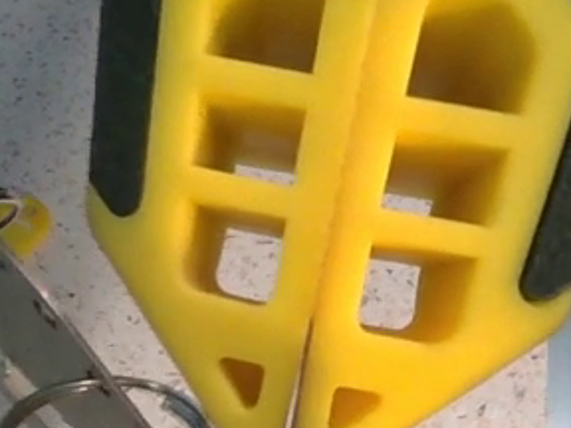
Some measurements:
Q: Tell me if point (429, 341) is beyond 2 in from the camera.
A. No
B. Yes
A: B. Yes
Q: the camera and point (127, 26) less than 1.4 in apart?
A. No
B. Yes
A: A. No
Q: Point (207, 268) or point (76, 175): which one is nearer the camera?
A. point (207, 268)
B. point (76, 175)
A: A. point (207, 268)
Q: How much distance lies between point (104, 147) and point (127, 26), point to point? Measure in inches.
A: 0.5 in
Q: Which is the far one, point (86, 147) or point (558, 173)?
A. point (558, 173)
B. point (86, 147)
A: B. point (86, 147)
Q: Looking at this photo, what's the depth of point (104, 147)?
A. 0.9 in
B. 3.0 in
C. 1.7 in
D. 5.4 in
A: B. 3.0 in
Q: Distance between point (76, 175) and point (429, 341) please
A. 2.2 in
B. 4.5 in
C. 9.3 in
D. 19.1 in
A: C. 9.3 in
